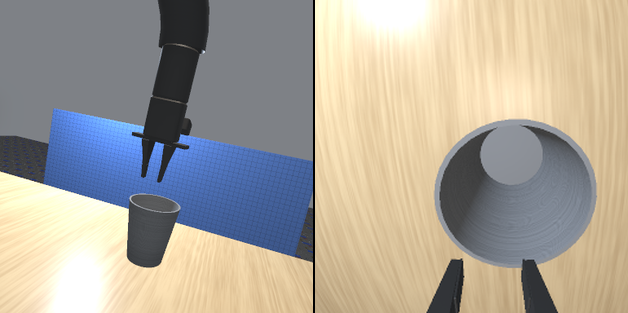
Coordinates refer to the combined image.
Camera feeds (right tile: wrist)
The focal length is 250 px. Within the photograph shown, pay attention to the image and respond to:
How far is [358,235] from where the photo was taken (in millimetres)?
277

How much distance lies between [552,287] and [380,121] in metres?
0.27

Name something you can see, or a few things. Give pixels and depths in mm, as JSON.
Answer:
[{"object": "cup", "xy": [515, 192], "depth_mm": 218}]

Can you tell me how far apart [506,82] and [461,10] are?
0.08m

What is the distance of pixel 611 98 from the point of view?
0.20 m

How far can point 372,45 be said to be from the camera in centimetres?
21.7

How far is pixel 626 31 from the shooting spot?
0.18 m

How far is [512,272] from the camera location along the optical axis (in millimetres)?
263

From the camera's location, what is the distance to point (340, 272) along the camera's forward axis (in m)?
0.30

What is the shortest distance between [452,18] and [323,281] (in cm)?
39.2

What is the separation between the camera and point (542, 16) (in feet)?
0.63

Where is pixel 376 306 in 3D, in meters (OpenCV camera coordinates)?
(-0.147, 0.216, 0.311)

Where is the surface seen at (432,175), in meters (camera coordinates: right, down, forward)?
(-0.039, 0.019, 0.243)

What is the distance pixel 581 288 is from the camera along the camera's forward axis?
260mm
